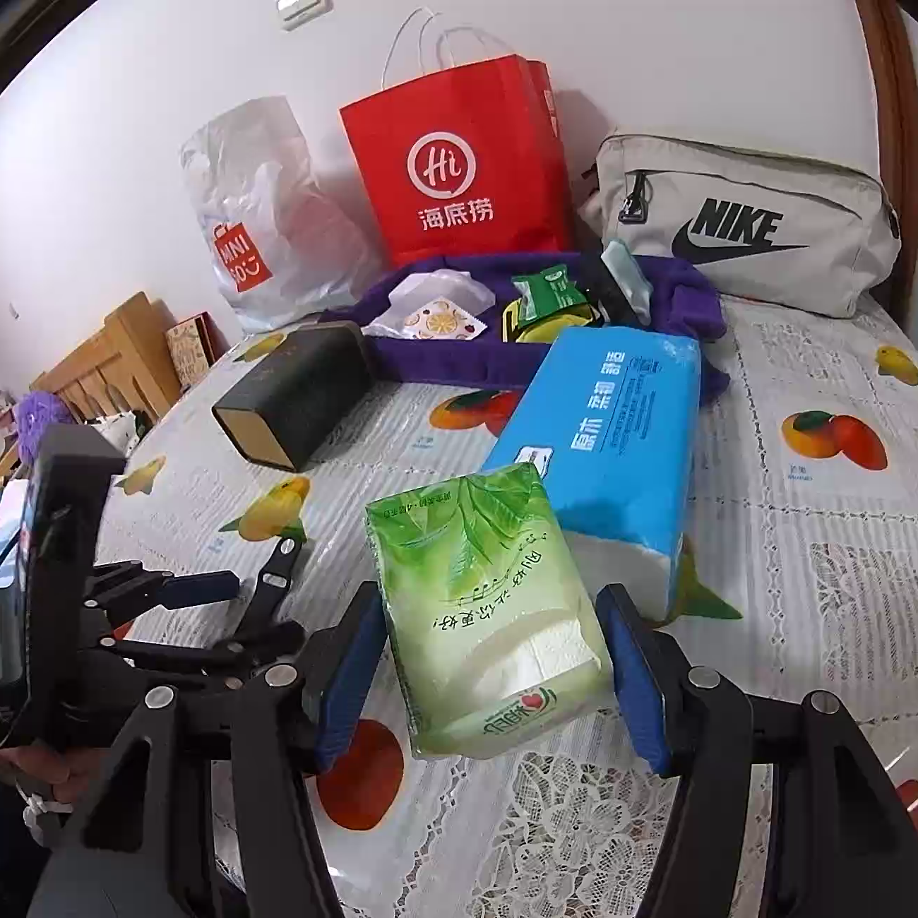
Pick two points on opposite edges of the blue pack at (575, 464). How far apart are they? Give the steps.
True size: about 8.5 cm
Edges: (490, 453), (687, 480)
Size in pixels = sqrt((687 - 490)^2 + (480 - 453)^2) = 199 px
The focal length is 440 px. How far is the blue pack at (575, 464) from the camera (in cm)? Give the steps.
Depth = focal length * true size / size in pixels = 440 * 8.5 / 199 = 18.8 cm
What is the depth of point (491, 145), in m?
0.366
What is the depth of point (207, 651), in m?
0.148
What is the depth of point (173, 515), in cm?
30.8
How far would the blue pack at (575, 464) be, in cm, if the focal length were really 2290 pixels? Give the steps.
Depth = focal length * true size / size in pixels = 2290 * 8.5 / 199 = 97.8 cm
